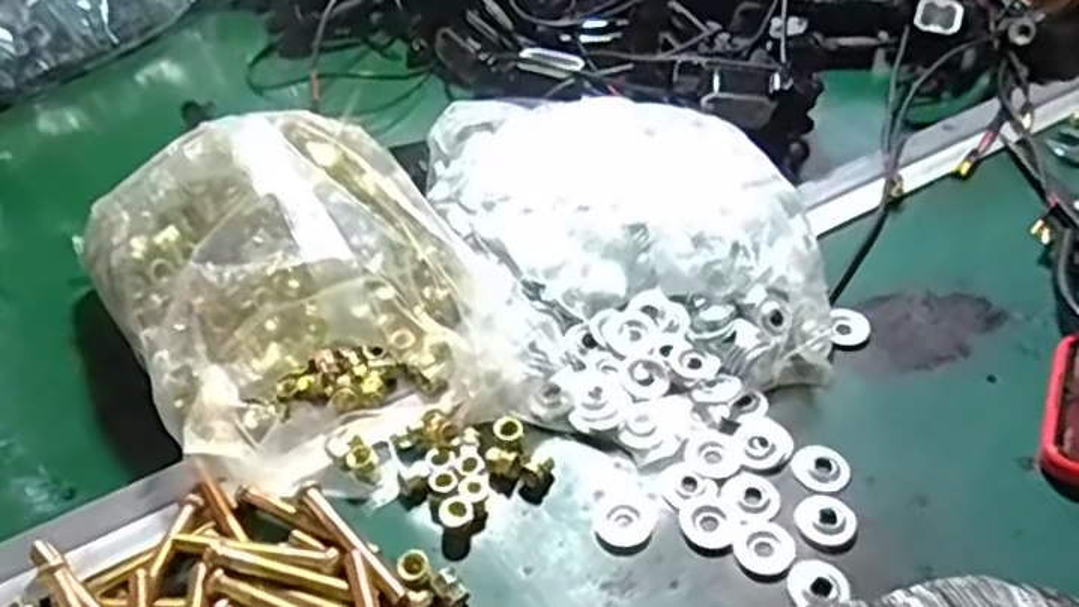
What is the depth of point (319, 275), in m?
0.367
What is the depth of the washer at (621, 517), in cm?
35.9
